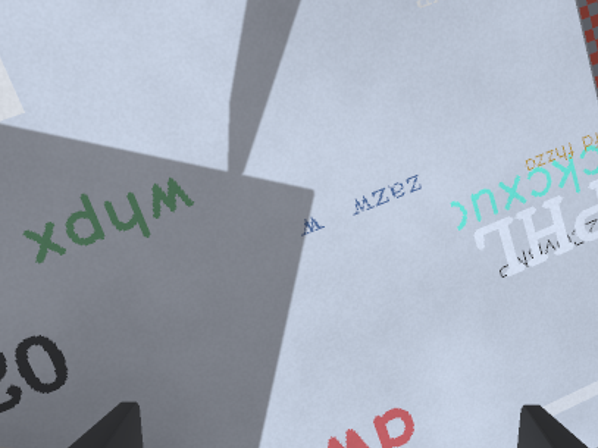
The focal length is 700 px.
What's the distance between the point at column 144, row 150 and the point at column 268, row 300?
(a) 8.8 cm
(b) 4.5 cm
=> b
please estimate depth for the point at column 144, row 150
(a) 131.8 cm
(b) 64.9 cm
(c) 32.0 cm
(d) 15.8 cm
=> d
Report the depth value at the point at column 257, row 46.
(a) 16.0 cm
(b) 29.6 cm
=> a
